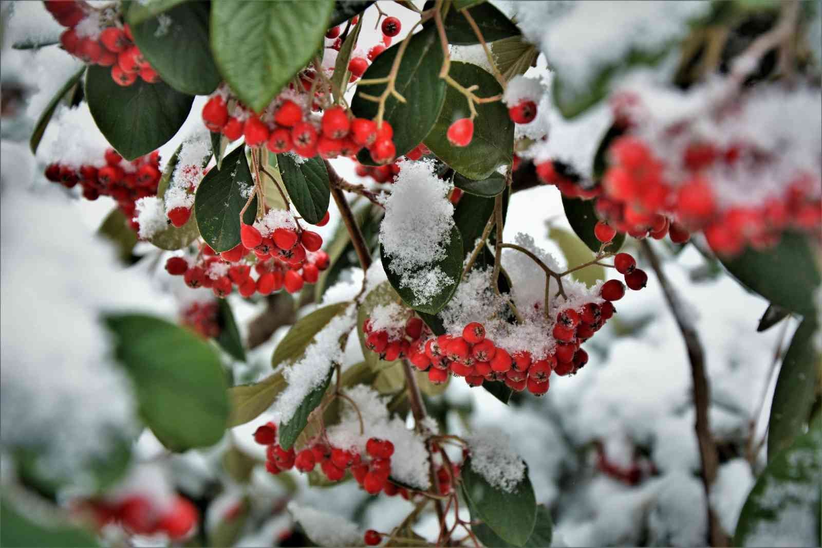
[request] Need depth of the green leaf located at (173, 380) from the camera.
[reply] 0.214 m
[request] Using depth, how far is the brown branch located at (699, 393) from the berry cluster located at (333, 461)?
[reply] 0.176 m
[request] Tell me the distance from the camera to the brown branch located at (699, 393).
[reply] 0.444 m
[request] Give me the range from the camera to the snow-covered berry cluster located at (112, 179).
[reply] 0.401 m
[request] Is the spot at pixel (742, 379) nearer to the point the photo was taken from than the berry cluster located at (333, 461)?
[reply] no
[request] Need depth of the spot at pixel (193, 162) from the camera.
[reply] 0.327 m
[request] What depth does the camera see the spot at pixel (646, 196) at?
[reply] 0.214 m
